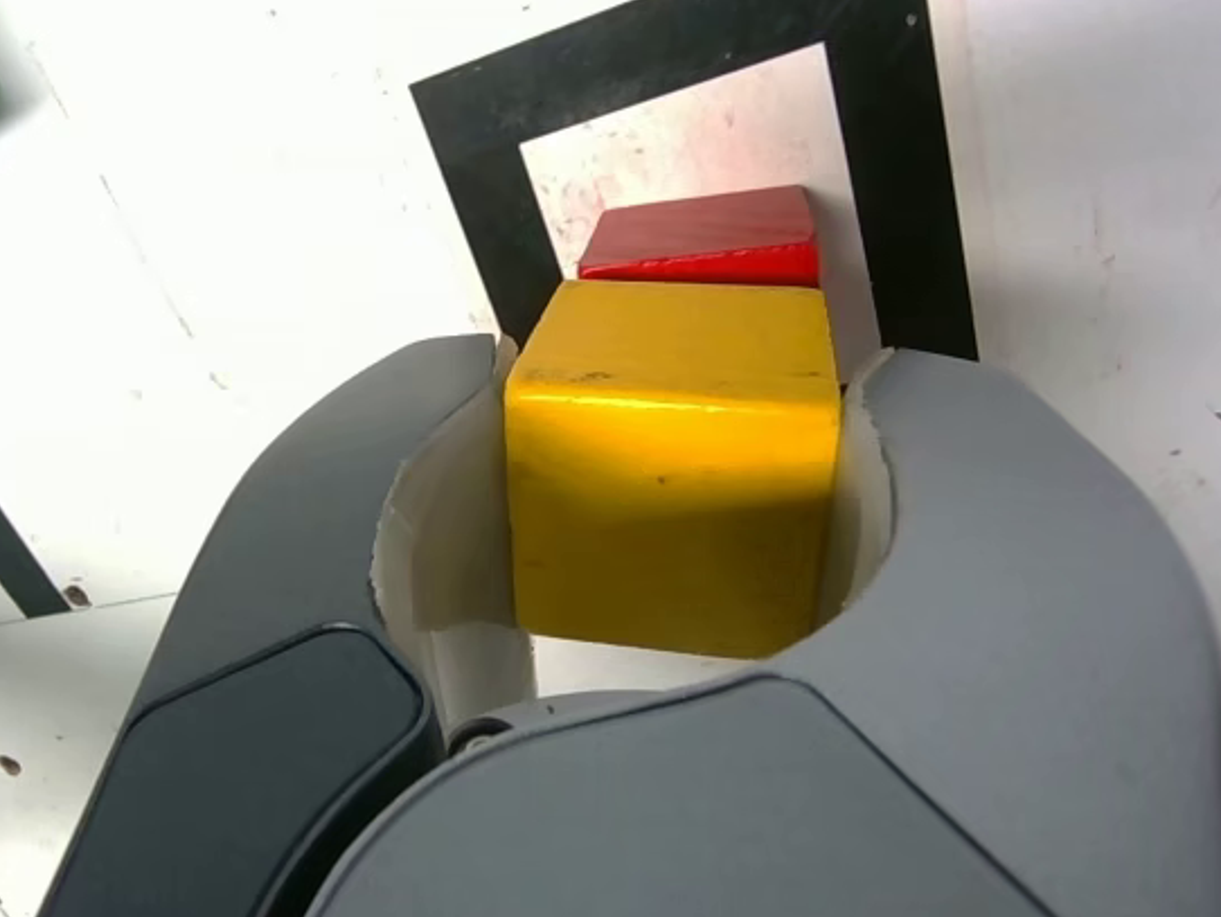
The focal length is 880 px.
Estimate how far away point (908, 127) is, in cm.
16.6
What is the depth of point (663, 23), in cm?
16.6
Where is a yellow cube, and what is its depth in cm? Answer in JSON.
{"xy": [674, 458], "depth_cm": 10.7}
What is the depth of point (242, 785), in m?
0.06
